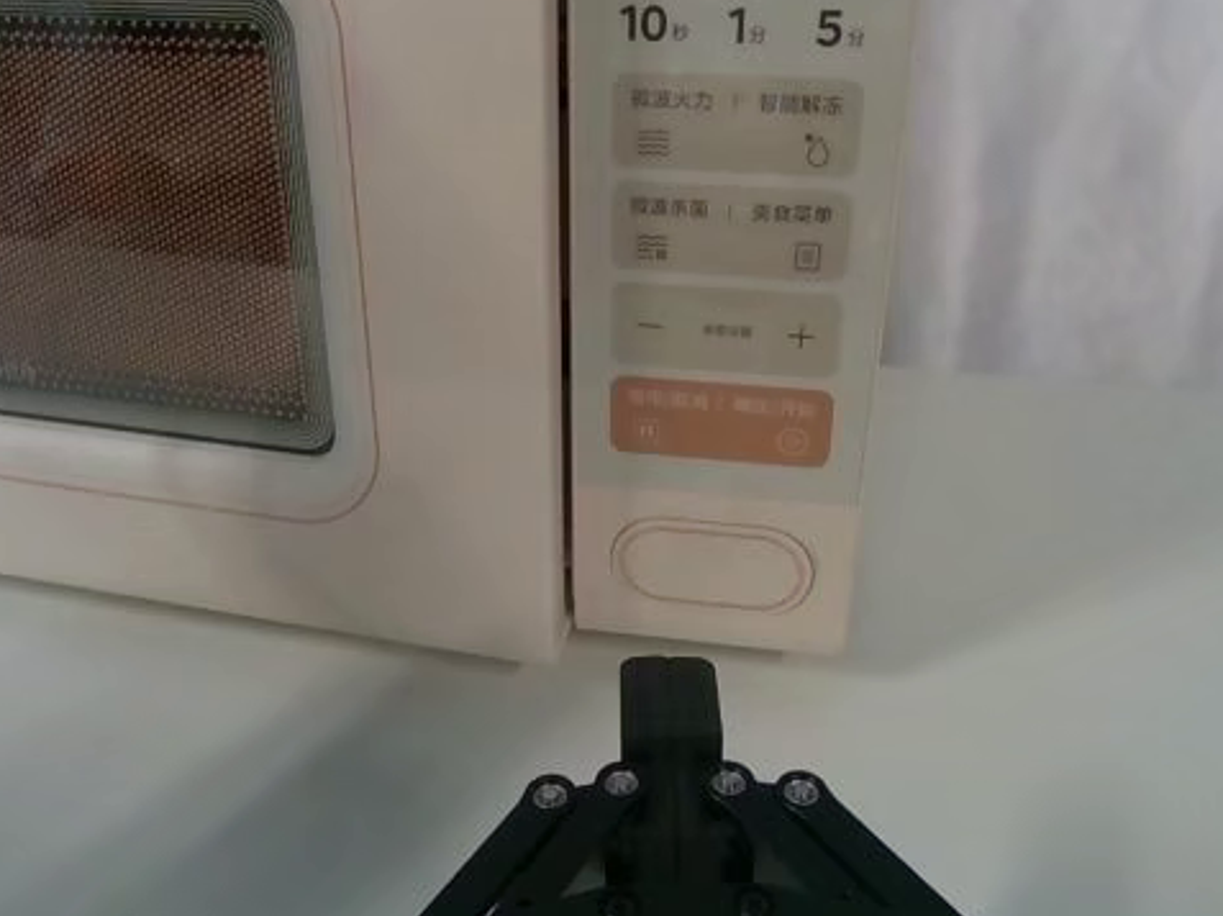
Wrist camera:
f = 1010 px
The span of the orange key at (726, 419) along its longest direction is 59mm.
The button at (716, 568) lies at roughly 289mm from the camera.
Judging from the image, the button at (716, 568) is about 58mm long.
